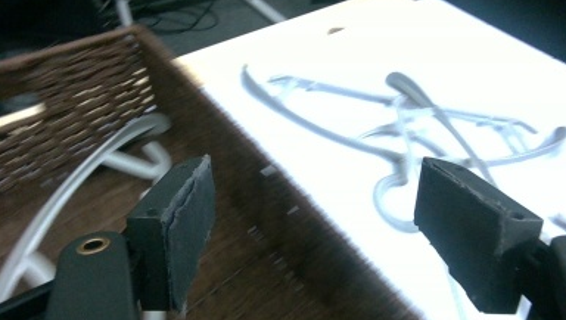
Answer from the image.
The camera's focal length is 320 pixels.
[request] At what distance from the camera does the spot at pixel column 257, row 133 appear? Use cm.
[reply] 37.0 centimeters
[request] Which is at a greater distance from the camera, the spot at pixel column 109, row 0 or the spot at pixel column 33, row 126?
[reply] the spot at pixel column 109, row 0
[request] Answer this for the image: the spot at pixel column 108, row 61 closer to the camera than the spot at pixel column 270, row 136? (yes/no)
[reply] yes
